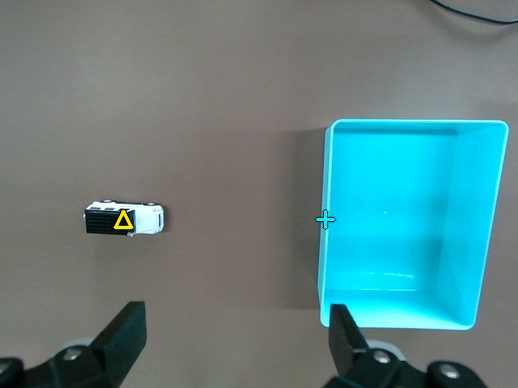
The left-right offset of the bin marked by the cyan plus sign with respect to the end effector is 11.3 cm right.
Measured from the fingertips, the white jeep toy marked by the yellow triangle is 41.7 cm away.
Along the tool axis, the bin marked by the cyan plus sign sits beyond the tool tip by 31.6 cm.
